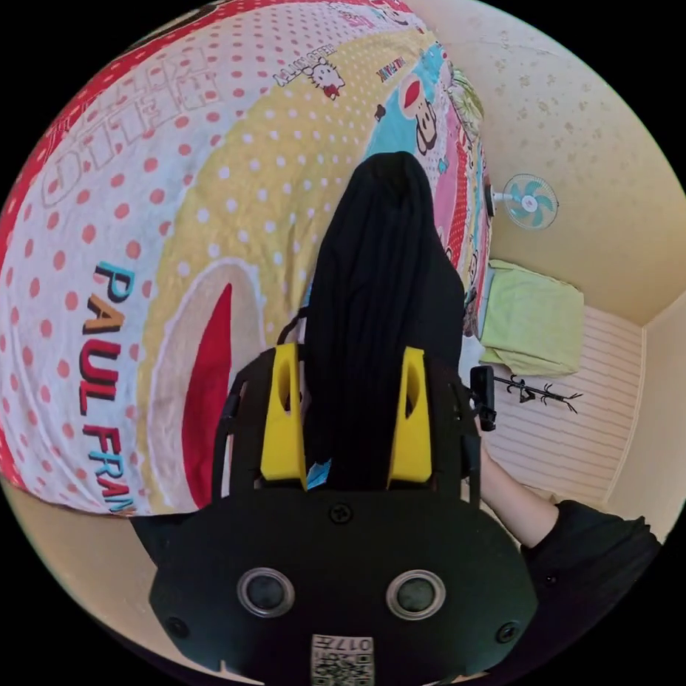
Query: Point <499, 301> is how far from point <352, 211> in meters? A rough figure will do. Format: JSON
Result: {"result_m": 2.4}
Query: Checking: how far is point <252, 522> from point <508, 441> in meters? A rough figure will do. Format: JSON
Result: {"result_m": 3.1}
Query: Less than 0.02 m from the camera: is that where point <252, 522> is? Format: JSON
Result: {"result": false}
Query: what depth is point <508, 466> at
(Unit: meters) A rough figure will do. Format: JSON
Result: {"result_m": 1.9}
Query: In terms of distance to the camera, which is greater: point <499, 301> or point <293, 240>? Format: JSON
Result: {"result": "point <499, 301>"}
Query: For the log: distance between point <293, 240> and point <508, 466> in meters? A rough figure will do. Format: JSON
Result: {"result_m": 3.3}
